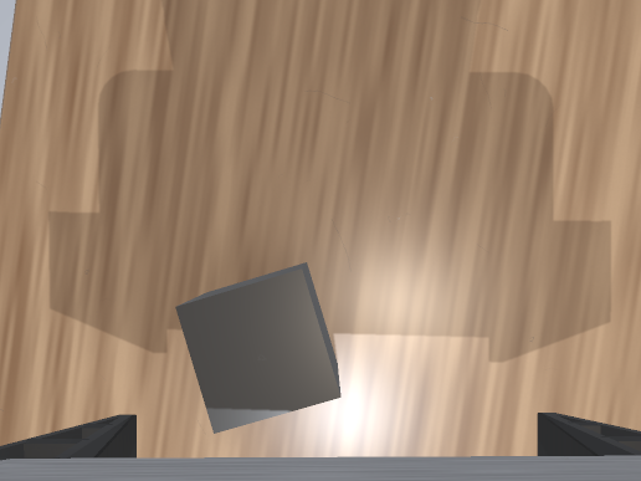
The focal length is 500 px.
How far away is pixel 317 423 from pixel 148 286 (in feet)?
0.27

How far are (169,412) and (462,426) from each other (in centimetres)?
11.0

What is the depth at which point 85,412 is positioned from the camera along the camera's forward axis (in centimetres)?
18.7

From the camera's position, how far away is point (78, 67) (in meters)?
0.19

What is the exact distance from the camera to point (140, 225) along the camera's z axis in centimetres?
18.6

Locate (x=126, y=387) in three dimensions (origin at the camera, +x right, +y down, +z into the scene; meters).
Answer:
(-0.074, 0.056, 0.187)

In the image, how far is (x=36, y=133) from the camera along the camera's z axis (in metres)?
0.19

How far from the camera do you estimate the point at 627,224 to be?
185 mm

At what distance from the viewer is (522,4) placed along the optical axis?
0.18 metres

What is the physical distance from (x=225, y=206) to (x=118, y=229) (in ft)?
0.14

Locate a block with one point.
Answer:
(260, 348)

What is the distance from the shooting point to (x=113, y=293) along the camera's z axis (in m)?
0.19

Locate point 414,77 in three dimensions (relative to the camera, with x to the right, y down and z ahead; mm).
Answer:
(34, -60, 185)

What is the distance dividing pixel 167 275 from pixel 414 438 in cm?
11.0

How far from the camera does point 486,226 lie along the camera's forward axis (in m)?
0.18
